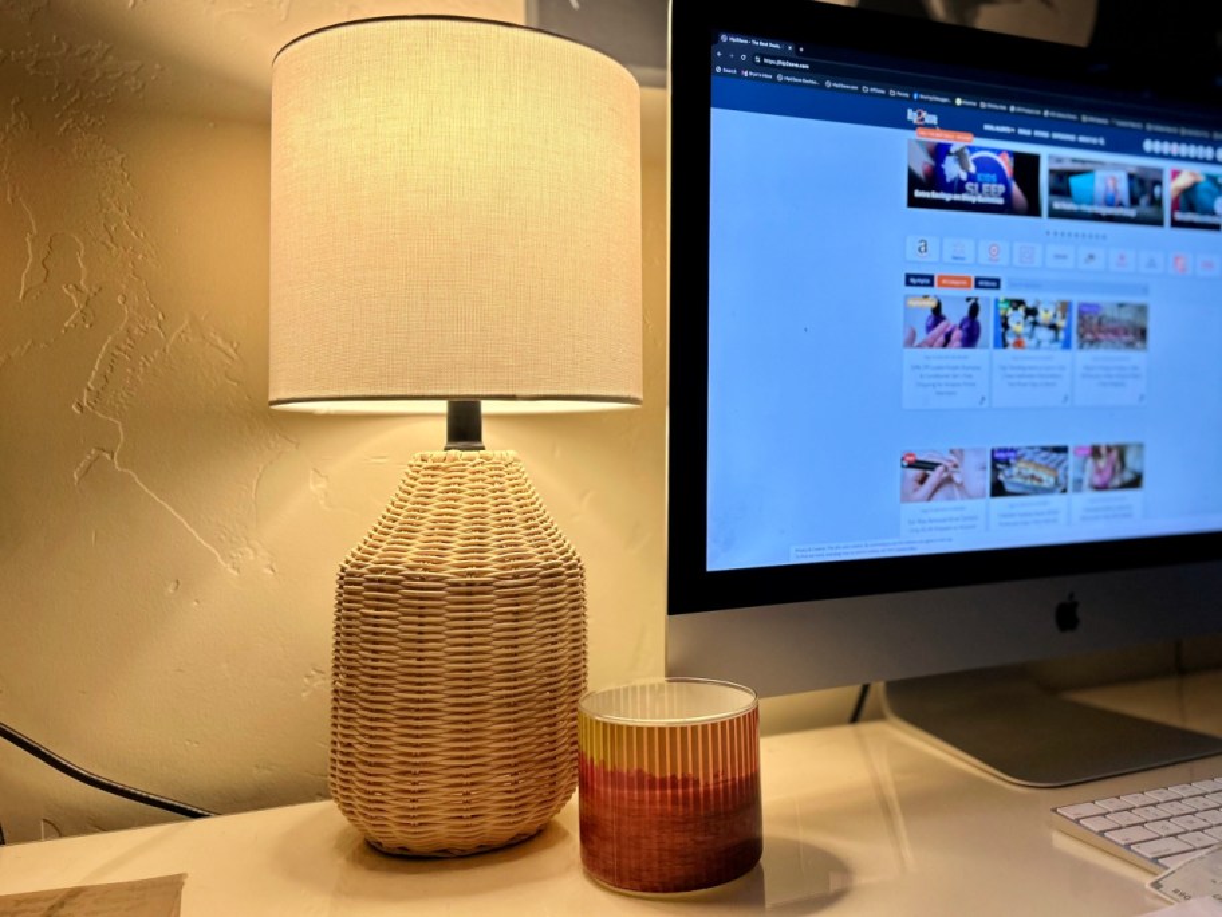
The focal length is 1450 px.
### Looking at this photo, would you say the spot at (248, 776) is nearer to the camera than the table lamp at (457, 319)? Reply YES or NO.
NO

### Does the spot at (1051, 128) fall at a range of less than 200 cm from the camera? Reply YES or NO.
YES

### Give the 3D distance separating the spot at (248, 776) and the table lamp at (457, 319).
approximately 375 mm

